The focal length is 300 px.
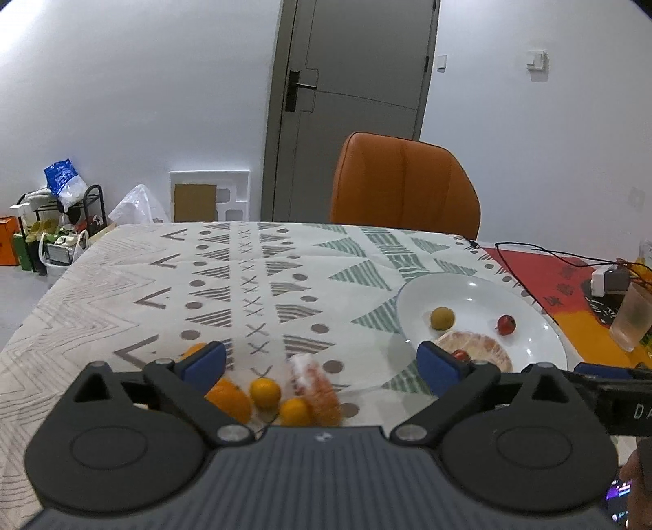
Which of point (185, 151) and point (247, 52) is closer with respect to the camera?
point (247, 52)

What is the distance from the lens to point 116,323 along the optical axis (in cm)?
25.2

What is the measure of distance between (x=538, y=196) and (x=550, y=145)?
194 mm

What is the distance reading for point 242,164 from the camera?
5.058 ft

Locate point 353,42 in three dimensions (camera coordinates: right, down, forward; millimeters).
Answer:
(165, -1241, 1283)

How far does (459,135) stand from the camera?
4.176ft

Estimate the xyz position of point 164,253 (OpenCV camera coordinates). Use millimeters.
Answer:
(-221, -27, 382)

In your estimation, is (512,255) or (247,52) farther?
(247,52)

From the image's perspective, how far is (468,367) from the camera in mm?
95

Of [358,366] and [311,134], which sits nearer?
[358,366]

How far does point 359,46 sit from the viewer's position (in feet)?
4.26

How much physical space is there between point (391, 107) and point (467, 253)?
136.2 centimetres

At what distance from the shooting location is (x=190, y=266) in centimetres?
36.3

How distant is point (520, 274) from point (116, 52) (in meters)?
1.99

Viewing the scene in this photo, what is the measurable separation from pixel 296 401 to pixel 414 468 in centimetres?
16.6

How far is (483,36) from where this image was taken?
3.061 feet

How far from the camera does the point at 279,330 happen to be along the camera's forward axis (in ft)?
0.92
